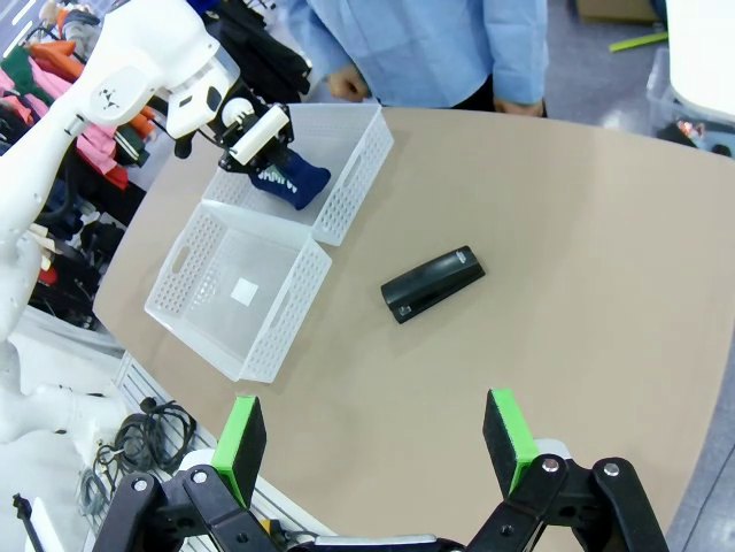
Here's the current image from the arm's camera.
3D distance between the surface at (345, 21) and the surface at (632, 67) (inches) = 63.8
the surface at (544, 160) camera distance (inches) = 19.2
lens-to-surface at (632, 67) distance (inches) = 56.6
